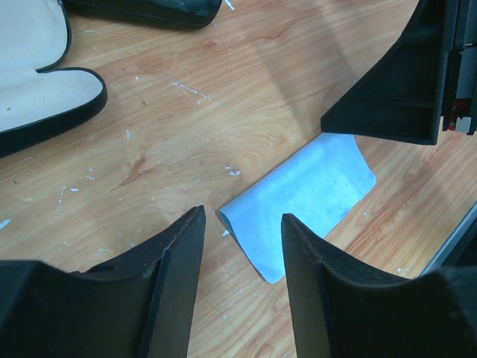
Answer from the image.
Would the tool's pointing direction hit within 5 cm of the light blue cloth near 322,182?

no

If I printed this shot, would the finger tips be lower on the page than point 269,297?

no

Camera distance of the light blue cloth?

around 23.8 cm

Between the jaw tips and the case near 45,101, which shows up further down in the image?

the jaw tips

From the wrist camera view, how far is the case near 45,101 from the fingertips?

around 12.6 cm

